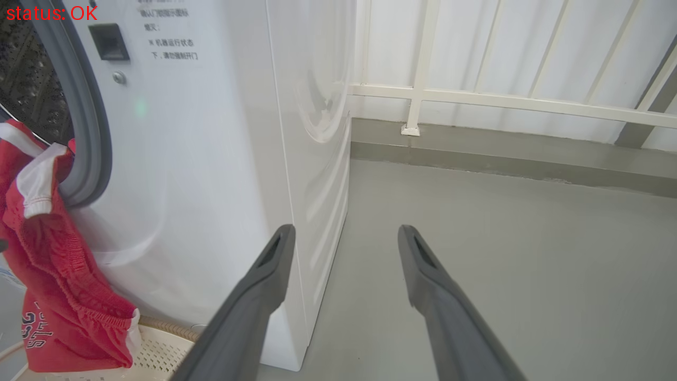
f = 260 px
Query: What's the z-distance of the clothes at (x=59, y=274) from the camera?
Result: 10.8 in.
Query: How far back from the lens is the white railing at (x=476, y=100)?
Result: 33.8 in.
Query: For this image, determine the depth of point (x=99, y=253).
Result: 12.3 in.
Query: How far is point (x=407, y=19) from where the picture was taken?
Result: 31.3 in.
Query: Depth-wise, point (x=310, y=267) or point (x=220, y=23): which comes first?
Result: Point (x=220, y=23).
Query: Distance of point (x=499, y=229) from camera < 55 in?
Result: Yes.
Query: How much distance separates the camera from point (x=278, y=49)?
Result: 7.3 in.
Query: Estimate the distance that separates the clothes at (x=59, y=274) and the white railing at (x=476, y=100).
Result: 41.5 in.
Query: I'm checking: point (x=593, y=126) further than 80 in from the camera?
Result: No.
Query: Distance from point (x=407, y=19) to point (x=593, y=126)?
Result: 31.9 in.
